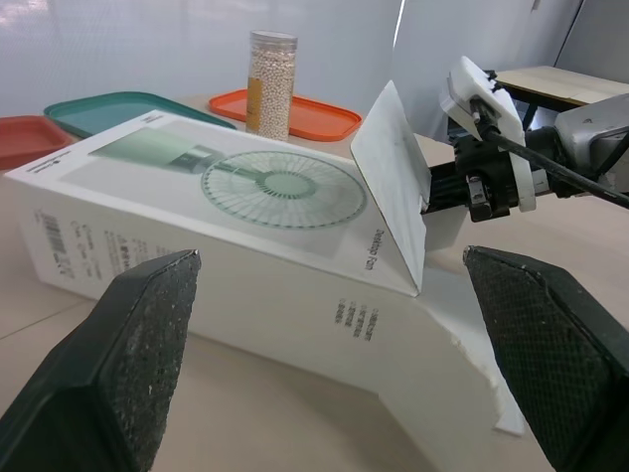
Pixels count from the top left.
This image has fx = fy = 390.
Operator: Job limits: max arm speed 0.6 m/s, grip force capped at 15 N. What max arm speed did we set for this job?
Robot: The max arm speed is set to 0.6 m/s.
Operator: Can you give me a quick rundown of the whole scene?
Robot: A long white carton with a fan pictured on top lies on a pale table, with its flap open at the right end next to another robot arm's gripper. Behind it are a clear jar of pale pieces and some red, orange and green trays. Two dark textured gripper fingers show at the left and right edges.
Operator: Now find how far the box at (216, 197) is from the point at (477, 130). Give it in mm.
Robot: 161 millimeters
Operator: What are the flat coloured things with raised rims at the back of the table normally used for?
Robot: Carrying or holding items.
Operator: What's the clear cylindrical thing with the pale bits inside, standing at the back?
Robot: It's a clear jar filled with small, pale, bead-like pieces.
